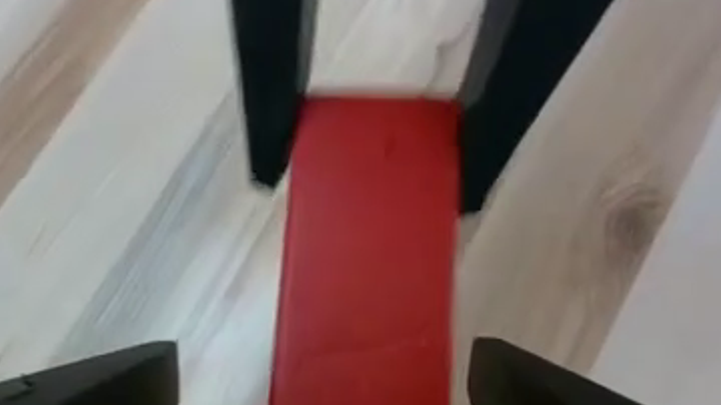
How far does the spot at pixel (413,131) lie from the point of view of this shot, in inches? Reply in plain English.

It's roughly 3.9 inches from the lens.

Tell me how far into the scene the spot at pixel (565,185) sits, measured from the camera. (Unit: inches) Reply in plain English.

Somewhere near 7.8 inches.

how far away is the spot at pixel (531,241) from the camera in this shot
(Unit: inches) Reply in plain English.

Roughly 7.5 inches.

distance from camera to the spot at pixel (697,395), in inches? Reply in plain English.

Its depth is about 7.0 inches.

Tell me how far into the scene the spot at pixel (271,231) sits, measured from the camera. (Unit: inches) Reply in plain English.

About 7.5 inches.

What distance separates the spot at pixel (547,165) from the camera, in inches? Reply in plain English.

About 7.9 inches from the camera.

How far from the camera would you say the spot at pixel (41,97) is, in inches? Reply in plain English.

8.1 inches, roughly.

